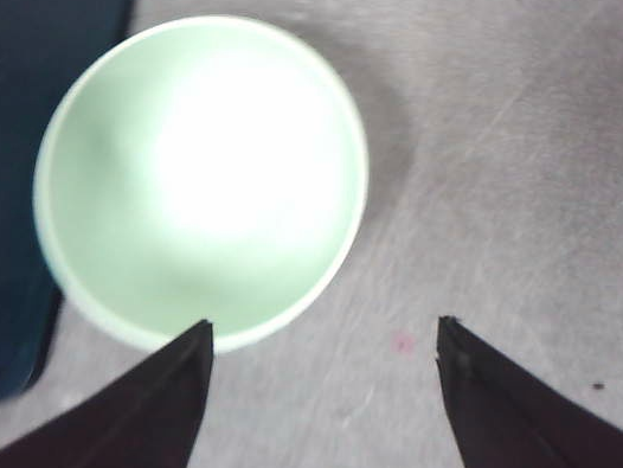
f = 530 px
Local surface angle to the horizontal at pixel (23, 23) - 1 degree
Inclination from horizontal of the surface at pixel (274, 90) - 69 degrees
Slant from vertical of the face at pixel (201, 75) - 14 degrees
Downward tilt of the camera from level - 82 degrees
